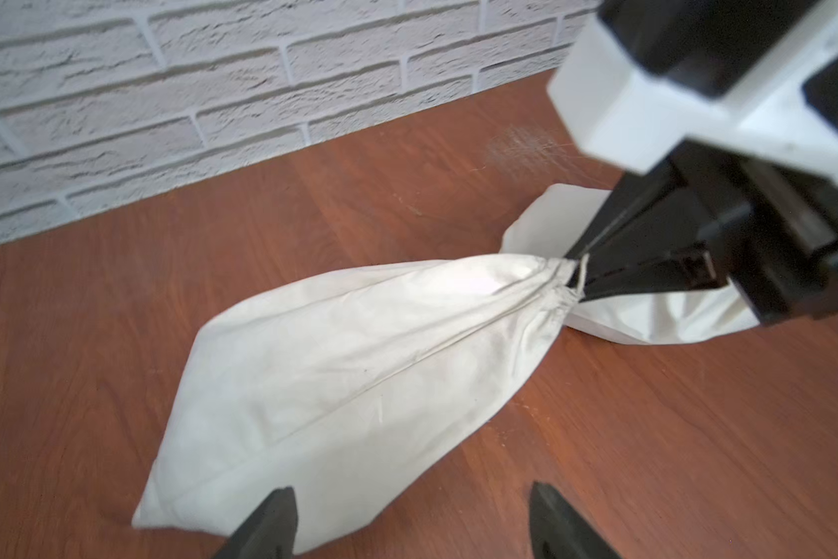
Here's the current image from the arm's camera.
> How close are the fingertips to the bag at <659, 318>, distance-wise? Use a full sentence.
The Euclidean distance from the gripper fingertips to the bag at <659, 318> is 0.240 meters.
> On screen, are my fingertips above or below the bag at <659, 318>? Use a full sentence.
The fingertips appear below the bag at <659, 318> in the 2D image.
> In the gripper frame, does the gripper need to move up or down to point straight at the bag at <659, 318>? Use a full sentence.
For pointing at the bag at <659, 318>, the required vertical shift in gripper coordinates is down.
